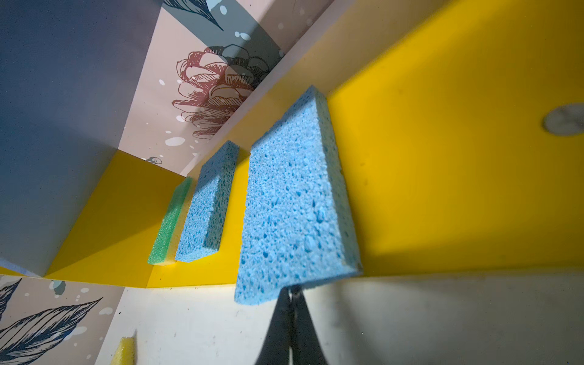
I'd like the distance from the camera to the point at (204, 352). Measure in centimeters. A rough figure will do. 17 centimeters
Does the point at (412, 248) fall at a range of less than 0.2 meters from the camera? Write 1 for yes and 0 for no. 1
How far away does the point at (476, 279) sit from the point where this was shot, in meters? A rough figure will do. 0.07 meters
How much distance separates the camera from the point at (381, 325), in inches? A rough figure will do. 3 inches
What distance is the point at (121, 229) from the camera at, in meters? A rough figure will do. 0.34 meters
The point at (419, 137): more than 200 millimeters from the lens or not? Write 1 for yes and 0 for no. 0
